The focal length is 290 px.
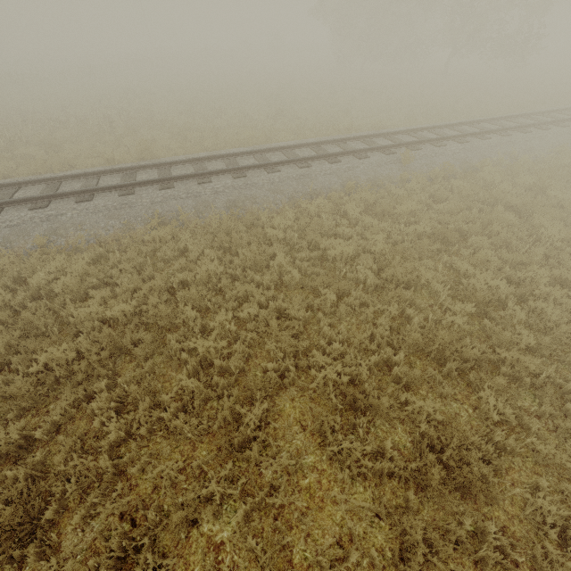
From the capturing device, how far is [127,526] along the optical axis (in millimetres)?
3590

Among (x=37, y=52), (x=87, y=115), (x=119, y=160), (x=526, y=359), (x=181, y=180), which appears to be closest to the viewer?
(x=526, y=359)

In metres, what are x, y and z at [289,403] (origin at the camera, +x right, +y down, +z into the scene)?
(0.07, 1.95, 4.71)

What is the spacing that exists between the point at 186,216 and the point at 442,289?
7.12m

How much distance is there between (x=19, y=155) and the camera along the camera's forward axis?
1305 centimetres

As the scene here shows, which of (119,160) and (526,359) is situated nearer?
(526,359)

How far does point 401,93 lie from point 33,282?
26.2 meters

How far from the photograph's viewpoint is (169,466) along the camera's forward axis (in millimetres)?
3662

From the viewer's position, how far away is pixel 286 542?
3.45 meters

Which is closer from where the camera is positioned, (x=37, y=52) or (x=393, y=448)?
(x=393, y=448)

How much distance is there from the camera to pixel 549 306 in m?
5.52

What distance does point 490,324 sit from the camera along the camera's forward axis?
18.3 feet

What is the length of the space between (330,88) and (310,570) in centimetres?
2934

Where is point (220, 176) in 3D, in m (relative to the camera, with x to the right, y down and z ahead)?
(-2.28, -3.85, 10.05)

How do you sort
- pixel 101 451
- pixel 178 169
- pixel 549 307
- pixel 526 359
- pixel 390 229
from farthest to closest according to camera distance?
pixel 178 169 → pixel 390 229 → pixel 549 307 → pixel 526 359 → pixel 101 451

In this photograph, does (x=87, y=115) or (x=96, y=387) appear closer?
(x=96, y=387)

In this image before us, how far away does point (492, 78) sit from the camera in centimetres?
2539

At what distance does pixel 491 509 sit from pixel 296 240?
6.31m

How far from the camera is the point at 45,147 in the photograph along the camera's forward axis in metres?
13.1

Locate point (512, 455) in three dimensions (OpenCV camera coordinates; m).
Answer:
(3.25, 2.43, 4.09)

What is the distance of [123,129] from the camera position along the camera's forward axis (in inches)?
599

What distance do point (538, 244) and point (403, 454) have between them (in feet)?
22.4
